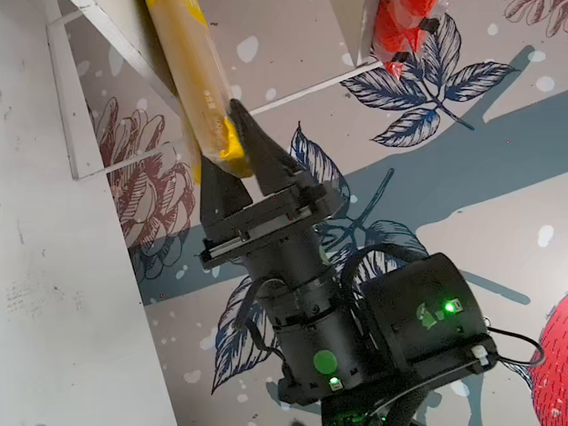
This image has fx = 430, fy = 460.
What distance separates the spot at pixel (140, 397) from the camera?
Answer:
490 mm.
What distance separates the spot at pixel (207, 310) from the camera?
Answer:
639 mm.
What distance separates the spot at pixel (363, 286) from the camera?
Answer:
336 mm.
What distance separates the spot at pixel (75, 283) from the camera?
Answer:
409 mm.
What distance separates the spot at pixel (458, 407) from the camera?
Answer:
630 mm.
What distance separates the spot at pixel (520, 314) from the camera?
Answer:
617 mm.
